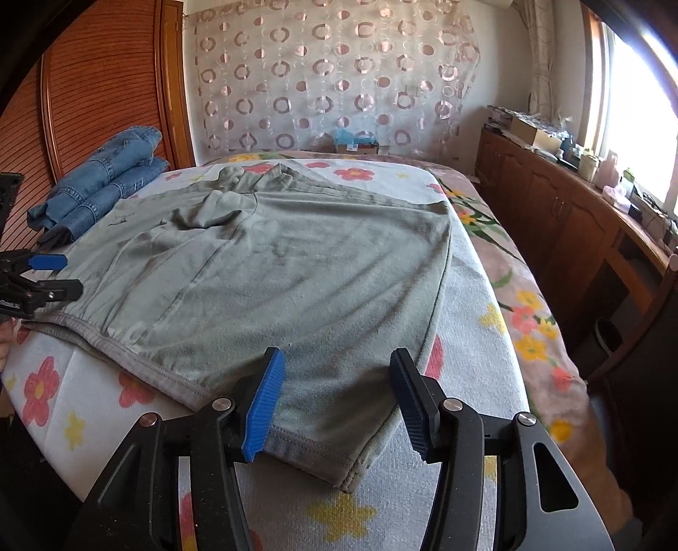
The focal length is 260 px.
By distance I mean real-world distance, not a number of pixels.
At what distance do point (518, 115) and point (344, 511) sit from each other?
213.5cm

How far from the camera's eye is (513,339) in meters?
0.427

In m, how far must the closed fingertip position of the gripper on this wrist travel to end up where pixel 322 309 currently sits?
0.030

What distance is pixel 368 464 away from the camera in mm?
83

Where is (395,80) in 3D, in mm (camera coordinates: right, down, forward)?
(436, -1560, 1487)

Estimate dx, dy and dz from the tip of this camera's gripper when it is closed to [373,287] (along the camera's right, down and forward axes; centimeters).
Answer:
(2.0, -3.9, 2.0)

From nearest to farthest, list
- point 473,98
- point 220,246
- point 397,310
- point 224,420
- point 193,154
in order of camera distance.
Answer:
point 224,420, point 397,310, point 220,246, point 473,98, point 193,154

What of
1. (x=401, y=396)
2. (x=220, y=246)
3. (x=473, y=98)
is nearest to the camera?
(x=401, y=396)

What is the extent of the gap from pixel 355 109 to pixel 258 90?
779 millimetres

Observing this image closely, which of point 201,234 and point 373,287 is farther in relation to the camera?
point 201,234

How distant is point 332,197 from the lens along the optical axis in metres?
0.242

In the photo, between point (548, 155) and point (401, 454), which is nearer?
point (401, 454)

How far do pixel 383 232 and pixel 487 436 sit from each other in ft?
0.515

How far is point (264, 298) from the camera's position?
14.1 centimetres

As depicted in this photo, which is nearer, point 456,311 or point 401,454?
point 401,454

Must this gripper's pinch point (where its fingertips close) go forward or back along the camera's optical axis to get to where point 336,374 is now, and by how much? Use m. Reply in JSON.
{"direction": "back", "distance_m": 0.021}

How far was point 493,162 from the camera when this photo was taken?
5.046 ft

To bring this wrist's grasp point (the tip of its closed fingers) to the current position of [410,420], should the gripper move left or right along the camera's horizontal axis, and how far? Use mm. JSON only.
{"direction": "right", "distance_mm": 24}

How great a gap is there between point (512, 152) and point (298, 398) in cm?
191.1

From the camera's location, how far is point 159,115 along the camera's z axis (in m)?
0.883

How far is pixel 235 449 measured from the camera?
0.061 metres

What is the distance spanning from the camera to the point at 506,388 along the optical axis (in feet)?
0.340

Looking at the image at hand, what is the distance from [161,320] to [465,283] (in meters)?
0.182

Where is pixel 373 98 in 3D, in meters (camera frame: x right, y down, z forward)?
(0.279, -1.451, 1.623)

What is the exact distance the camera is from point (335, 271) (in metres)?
0.159

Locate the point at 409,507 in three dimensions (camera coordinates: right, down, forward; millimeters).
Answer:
(26, 77, 71)

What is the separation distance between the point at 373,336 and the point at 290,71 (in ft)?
7.172
